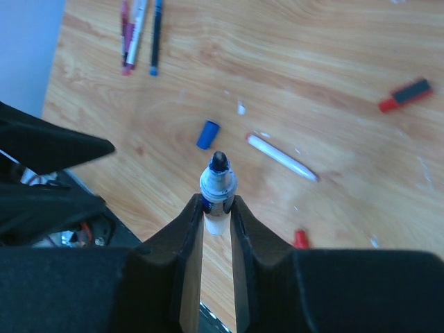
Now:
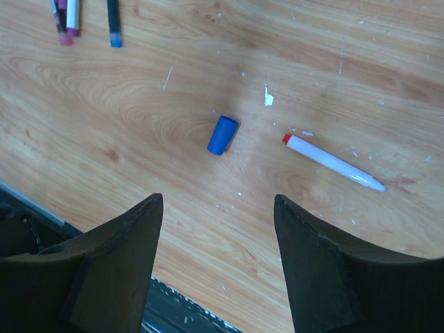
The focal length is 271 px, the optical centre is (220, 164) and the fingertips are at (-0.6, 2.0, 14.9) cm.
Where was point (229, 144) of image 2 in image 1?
[213, 142]
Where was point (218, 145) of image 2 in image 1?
[204, 142]
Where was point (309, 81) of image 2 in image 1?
[267, 96]
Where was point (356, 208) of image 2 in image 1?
[298, 197]
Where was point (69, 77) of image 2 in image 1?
[124, 96]
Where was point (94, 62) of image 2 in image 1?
[139, 86]
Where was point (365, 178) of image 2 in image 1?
[304, 171]
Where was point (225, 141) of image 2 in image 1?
[210, 139]
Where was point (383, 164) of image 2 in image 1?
[317, 159]
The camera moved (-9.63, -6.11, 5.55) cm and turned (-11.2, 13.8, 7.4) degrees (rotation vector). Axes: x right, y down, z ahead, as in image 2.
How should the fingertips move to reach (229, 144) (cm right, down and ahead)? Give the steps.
Match in image 1: (213, 142)
Lens distortion: small
Without the rotation = (213, 142) rotated by (11.2, -13.8, -7.4) degrees = (138, 91)
Shift in x = 138 - 229 = -91 px
Pixels from centre = 138 - 220 = -82 px
Depth = (focal length * move right - pixels from centre * move ahead) / shift = (271 * (-9.63) - (-82) * 5.55) / (-91) = (-2609.73 - (-455.1)) / (-91) = -2154.63 / (-91) = 23.7 cm
Right of the camera = (x - centre x) * depth / focal length = (229 - 220) * 23.7 / 271 = 0.8 cm
Down from the camera = (y - centre y) * depth / focal length = (144 - 164) * 23.7 / 271 = -1.7 cm
Offset = (right, down, depth) - fingertips = (0.8, -1.7, 23.7) - (-0.6, 2.0, 14.9) = (1.4, -3.7, 8.8) cm
Would the fingertips close on that exact spot? no
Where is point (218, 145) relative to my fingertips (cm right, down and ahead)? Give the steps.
Match in image 1: (204, 142)
Lens distortion: small
Without the rotation = (204, 142) rotated by (11.2, -13.8, -7.4) degrees = (128, 92)
Shift in x = 128 - 218 = -90 px
Pixels from centre = 128 - 220 = -92 px
Depth = (focal length * move right - pixels from centre * move ahead) / shift = (271 * (-9.63) - (-92) * 5.55) / (-90) = (-2609.73 - (-510.6)) / (-90) = -2099.13 / (-90) = 23.3 cm
Right of the camera = (x - centre x) * depth / focal length = (218 - 220) * 23.3 / 271 = -0.2 cm
Down from the camera = (y - centre y) * depth / focal length = (145 - 164) * 23.3 / 271 = -1.6 cm
Offset = (right, down, depth) - fingertips = (-0.2, -1.6, 23.3) - (-0.6, 2.0, 14.9) = (0.4, -3.6, 8.4) cm
Would the fingertips close on that exact spot? no
